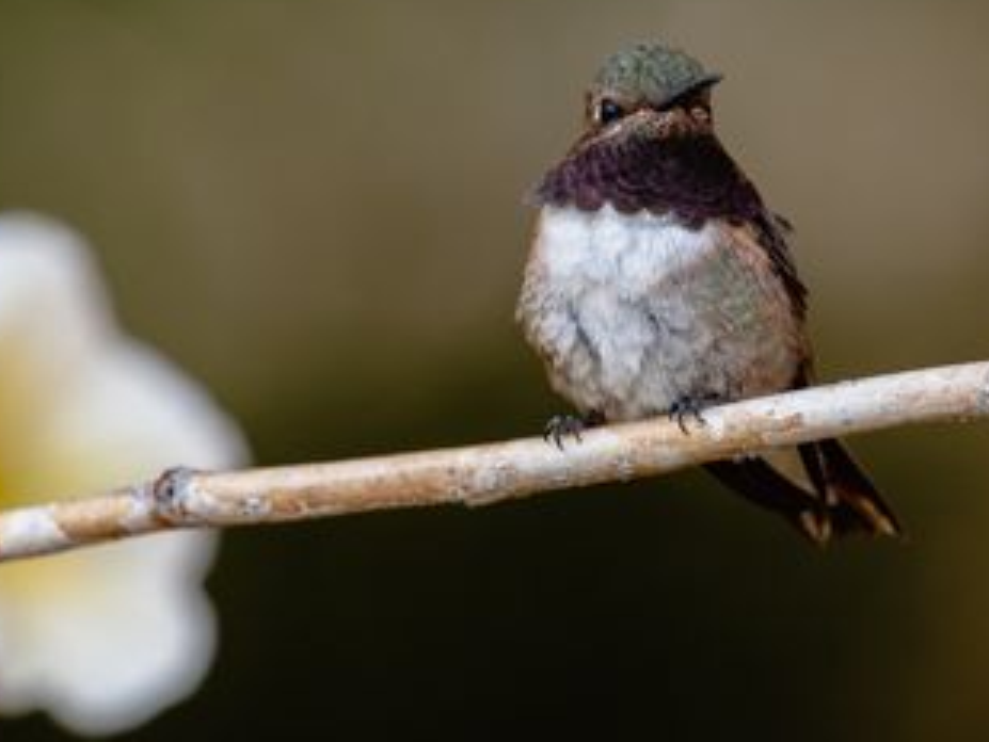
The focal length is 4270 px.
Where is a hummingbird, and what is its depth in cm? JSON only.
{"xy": [680, 286], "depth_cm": 39.4}
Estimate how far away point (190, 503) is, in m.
0.424
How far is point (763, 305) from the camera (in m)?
0.400
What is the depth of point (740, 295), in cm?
39.8
